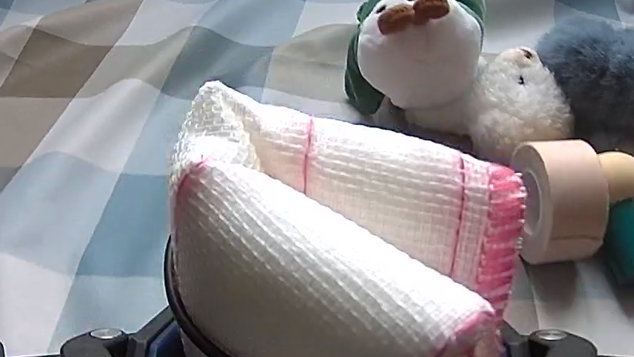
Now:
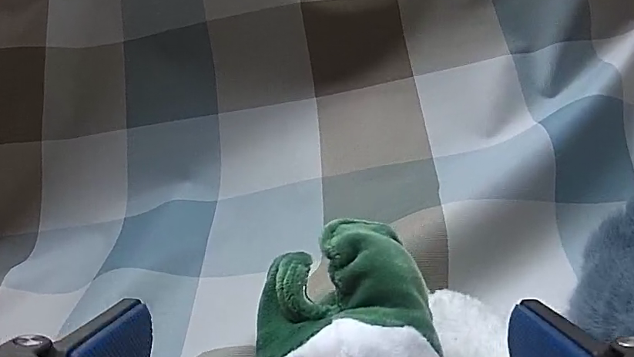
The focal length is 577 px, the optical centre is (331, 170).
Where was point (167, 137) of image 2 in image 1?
out of view
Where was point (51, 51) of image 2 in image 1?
out of view
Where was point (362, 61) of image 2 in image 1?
out of view
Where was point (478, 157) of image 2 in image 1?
out of view
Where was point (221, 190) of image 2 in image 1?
out of view
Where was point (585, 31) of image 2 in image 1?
out of view
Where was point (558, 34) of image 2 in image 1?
out of view
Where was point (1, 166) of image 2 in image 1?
out of view
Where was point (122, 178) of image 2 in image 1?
out of view
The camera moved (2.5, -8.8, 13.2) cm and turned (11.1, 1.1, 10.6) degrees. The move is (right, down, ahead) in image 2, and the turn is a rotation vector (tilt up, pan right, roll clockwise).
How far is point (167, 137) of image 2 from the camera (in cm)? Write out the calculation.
Match in image 1: out of view, so can't triangulate
Depth by eye ~ 35.4 cm
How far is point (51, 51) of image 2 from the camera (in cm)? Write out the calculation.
Match in image 1: out of view, so can't triangulate
Depth by eye ~ 33.8 cm
